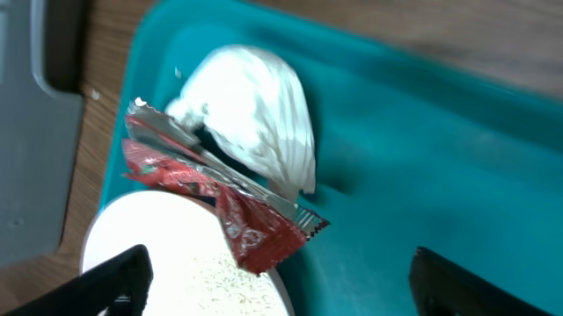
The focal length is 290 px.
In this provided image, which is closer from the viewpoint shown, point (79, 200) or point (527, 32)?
point (527, 32)

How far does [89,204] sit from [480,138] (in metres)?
0.29

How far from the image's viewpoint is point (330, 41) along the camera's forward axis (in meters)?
0.14

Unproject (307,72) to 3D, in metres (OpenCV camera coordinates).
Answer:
(0.016, -0.046, 0.156)

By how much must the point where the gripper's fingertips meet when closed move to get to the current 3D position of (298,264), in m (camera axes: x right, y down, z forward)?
(0.012, 0.031, 0.078)

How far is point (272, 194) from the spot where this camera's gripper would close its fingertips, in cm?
3.9

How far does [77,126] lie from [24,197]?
7.0 centimetres

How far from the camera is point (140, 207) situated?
0.649 ft

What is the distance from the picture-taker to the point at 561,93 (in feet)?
0.38

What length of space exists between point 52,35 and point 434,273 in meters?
0.27

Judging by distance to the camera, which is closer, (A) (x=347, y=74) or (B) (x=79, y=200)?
(A) (x=347, y=74)

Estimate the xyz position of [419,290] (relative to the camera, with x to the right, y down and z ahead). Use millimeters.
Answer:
(44, 42, 89)

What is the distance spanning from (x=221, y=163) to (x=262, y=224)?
36 millimetres

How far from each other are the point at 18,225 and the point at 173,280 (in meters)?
0.15

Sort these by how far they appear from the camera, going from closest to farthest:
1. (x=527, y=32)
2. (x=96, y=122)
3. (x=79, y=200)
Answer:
(x=527, y=32) < (x=96, y=122) < (x=79, y=200)

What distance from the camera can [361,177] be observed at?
15.1 cm

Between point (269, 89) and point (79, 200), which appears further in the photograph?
point (79, 200)

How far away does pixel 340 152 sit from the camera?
154mm

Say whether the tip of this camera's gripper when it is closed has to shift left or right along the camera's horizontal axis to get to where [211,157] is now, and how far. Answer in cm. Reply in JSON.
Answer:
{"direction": "left", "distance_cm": 3.3}

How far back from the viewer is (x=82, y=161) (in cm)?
24.9

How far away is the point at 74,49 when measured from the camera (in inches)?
8.86

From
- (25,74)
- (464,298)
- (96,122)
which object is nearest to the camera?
(464,298)

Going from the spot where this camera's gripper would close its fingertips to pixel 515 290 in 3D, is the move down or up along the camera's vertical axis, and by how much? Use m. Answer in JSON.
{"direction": "down", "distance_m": 0.027}

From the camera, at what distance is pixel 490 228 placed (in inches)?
5.14

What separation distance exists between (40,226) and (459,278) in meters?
0.32

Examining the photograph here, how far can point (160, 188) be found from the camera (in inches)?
7.28

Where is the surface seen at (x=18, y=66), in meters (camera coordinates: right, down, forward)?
(-0.175, -0.061, 0.189)
